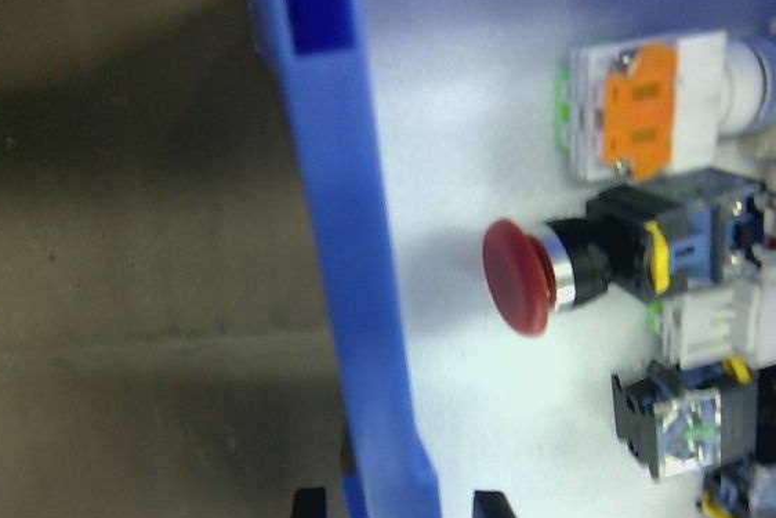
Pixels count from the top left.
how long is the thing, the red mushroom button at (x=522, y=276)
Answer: About 0.040 m.
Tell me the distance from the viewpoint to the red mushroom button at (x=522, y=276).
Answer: About 0.200 m.
